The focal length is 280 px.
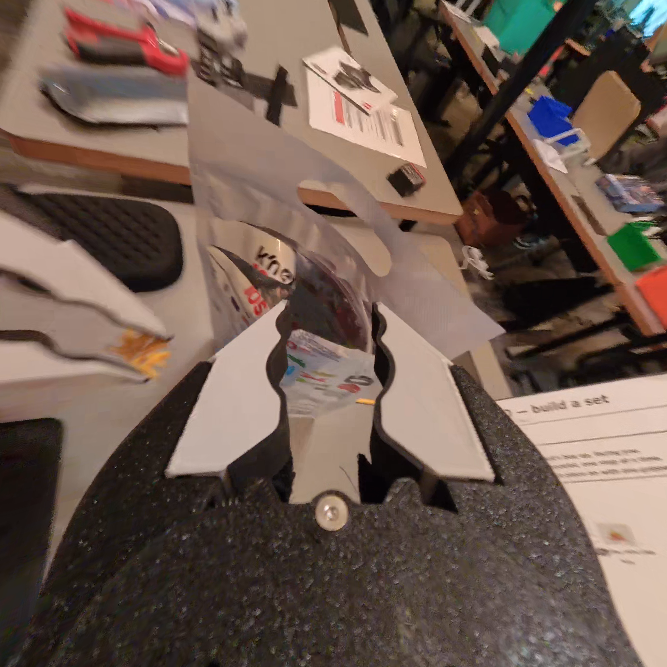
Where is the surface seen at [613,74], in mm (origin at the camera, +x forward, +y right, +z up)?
(1281, 1283, 1184)

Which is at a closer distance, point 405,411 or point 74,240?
point 405,411

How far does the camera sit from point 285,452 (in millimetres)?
74

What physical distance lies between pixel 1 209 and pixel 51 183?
417mm

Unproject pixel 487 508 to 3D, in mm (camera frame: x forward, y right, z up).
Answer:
(56, 31, -35)

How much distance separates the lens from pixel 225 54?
545 millimetres

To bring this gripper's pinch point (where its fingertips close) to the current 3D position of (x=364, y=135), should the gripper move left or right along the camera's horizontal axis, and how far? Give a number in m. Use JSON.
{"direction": "right", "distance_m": 0.068}

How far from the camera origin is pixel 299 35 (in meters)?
0.692

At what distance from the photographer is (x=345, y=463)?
386 mm

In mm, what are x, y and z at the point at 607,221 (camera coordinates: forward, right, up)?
(1439, 1411, 575)

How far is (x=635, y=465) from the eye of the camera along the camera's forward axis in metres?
0.212

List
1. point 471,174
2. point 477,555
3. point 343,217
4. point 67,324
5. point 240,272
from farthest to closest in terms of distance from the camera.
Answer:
point 471,174
point 343,217
point 67,324
point 240,272
point 477,555

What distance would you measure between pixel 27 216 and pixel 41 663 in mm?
149

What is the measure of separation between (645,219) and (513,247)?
2.902ft

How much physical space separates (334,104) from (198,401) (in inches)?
29.91

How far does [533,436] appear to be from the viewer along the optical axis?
0.243 m

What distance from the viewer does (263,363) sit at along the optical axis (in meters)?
0.092

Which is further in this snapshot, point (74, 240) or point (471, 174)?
point (471, 174)

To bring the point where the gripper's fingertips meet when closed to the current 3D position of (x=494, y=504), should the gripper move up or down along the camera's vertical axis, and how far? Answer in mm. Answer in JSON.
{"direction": "down", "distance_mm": 49}

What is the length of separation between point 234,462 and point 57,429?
1.148 ft

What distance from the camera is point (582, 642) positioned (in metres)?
0.038

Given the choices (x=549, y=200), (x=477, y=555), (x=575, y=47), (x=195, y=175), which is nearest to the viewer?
(x=477, y=555)

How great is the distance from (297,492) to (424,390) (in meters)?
0.332

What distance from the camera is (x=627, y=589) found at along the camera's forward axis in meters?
0.198

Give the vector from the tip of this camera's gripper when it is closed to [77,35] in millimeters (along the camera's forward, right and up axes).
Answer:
(247, -365, 409)

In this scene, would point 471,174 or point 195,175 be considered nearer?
point 195,175

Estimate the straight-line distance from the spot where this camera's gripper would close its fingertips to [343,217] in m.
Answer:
0.488
